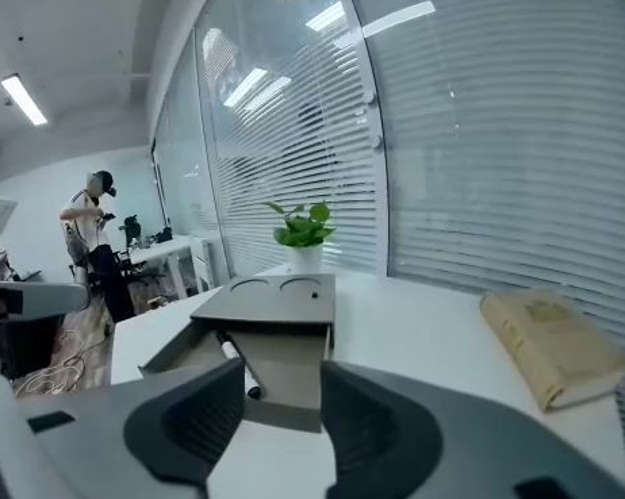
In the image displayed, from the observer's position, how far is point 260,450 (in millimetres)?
137

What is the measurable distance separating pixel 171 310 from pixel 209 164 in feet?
3.41

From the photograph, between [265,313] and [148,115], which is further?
[148,115]

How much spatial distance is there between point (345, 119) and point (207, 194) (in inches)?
42.64

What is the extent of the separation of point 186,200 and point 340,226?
1.71 metres

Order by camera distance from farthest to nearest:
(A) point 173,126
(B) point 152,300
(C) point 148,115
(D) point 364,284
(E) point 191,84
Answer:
(C) point 148,115 > (B) point 152,300 > (A) point 173,126 > (E) point 191,84 > (D) point 364,284

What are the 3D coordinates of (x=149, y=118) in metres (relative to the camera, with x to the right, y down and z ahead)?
(-2.556, -2.210, 2.408)

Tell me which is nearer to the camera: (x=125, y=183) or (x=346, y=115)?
(x=346, y=115)

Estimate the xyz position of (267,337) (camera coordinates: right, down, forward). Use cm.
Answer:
(-7.1, 14.1, 30.3)

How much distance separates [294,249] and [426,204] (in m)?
0.33

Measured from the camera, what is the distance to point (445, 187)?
395 mm

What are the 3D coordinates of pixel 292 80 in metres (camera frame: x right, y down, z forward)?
(-0.051, -0.563, 0.575)

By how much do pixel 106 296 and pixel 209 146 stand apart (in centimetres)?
145.5

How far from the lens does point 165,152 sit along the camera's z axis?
6.436 ft

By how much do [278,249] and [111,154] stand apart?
3.94 meters

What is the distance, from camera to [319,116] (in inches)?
21.89

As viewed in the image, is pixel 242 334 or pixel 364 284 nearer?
pixel 242 334

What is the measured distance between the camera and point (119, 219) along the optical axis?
2.51m

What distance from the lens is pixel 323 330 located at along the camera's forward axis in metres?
0.31

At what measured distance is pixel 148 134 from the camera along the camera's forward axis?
2.75 meters

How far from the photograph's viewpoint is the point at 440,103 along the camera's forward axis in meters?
0.35

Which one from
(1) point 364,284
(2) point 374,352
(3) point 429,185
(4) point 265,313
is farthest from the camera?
(1) point 364,284

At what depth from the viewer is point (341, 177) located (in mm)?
566
